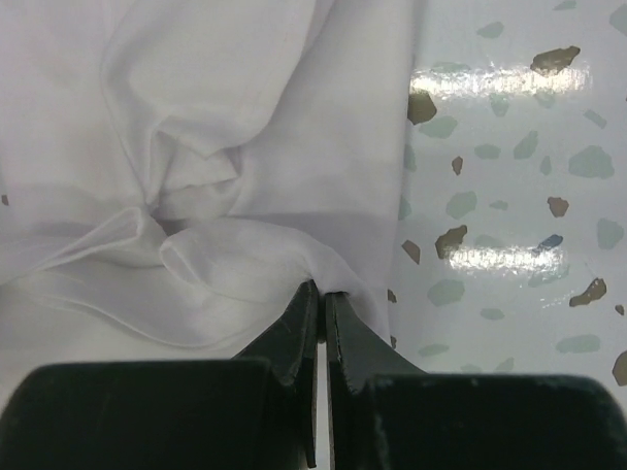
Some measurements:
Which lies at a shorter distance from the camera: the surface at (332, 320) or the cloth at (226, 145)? the surface at (332, 320)
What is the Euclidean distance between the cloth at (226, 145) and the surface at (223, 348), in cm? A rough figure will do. about 9 centimeters
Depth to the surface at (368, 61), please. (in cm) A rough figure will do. about 18 centimeters
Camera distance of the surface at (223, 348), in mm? about 177 millimeters
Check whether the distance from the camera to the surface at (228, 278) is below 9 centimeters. no
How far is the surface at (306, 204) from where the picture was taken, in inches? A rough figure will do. about 8 inches
